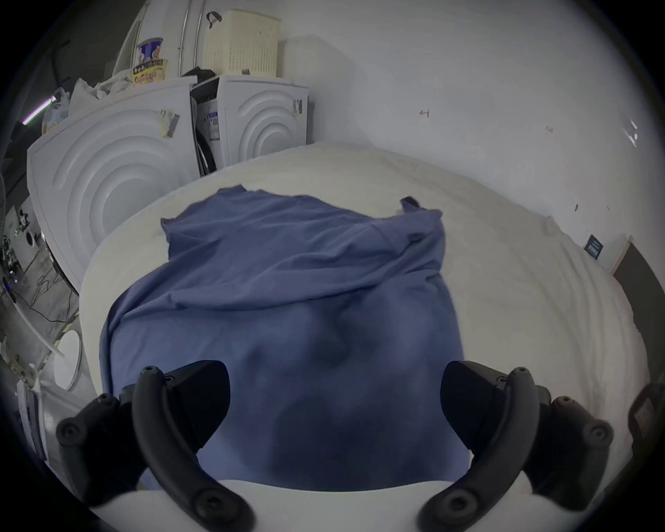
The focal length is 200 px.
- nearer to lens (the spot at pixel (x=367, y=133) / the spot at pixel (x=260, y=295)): the spot at pixel (x=260, y=295)
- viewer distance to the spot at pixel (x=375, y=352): 5.3 in
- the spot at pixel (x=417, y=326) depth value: 5.8 in
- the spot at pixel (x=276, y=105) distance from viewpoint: 25.7 in
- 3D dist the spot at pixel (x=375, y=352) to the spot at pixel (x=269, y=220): 8.5 in
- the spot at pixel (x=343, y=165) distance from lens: 19.5 in
